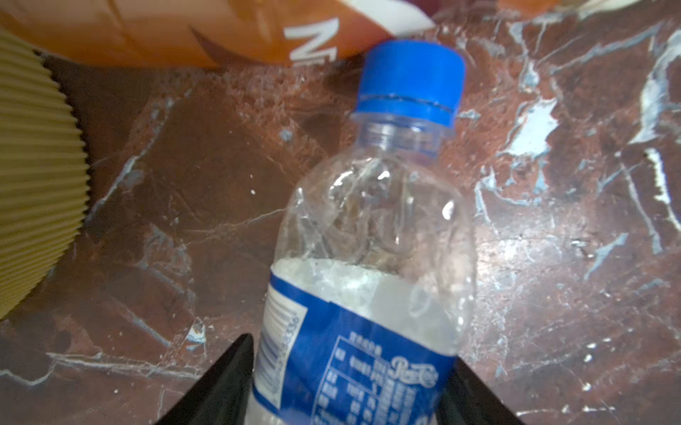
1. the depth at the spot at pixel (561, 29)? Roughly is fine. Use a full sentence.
Measured from the camera, the spot at pixel (561, 29) is 0.08m away.
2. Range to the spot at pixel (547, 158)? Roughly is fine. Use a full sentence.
The distance from the camera to the spot at pixel (547, 158) comes out to 0.09m.
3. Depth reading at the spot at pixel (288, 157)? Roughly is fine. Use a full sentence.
Looking through the camera, the spot at pixel (288, 157) is about 0.10m away.
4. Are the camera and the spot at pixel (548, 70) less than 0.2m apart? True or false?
True
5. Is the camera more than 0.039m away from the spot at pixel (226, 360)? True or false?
True
